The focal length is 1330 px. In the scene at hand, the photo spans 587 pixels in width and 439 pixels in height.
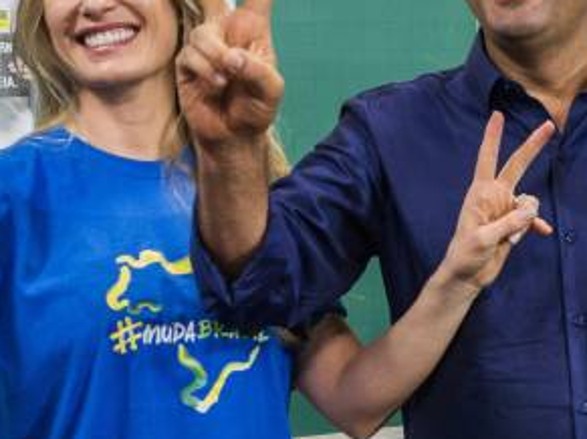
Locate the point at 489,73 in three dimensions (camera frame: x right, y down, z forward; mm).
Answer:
(218, -163, 1479)

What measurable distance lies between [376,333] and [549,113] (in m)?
1.25

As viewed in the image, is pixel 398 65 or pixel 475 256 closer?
pixel 475 256

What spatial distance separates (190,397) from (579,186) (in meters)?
0.48

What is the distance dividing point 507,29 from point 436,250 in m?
0.26

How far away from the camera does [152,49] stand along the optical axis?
1.37 m

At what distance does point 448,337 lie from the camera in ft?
4.51

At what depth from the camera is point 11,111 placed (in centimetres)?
241

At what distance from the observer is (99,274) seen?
1.27 meters

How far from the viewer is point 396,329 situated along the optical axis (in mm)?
1397

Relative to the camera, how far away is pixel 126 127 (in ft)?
4.56

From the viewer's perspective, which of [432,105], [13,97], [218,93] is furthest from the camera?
[13,97]

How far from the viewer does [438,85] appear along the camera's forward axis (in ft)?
4.99

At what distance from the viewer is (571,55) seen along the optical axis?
59.2 inches

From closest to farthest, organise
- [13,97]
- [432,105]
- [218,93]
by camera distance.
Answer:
[218,93], [432,105], [13,97]

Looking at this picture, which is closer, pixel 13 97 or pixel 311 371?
pixel 311 371

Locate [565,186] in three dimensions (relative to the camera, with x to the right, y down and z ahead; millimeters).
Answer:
(294, -36, 1434)

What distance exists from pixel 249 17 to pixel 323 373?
16.0 inches

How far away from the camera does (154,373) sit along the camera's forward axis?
1.27 meters

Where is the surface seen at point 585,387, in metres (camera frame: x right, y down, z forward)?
(0.30, 0.17, 1.38)

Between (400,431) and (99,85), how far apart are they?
1.48m

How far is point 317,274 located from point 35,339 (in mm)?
299
